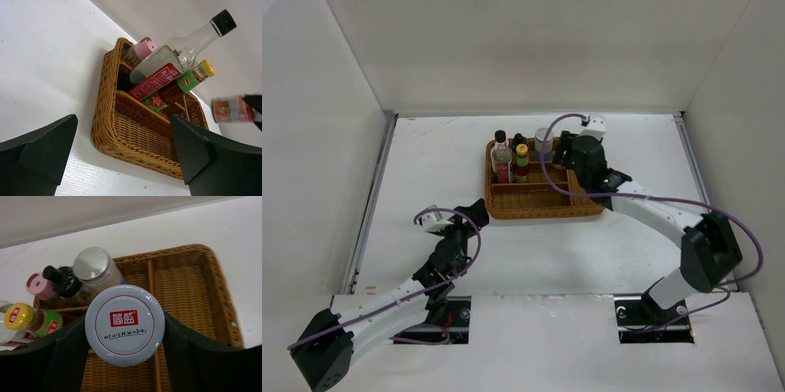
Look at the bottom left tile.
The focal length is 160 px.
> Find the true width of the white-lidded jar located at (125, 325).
I'd put it at 6.0 cm.
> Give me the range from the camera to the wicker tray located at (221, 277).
The camera is 27.7 cm from the wicker tray located at (221, 277).
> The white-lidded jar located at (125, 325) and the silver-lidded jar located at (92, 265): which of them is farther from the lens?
That's the silver-lidded jar.
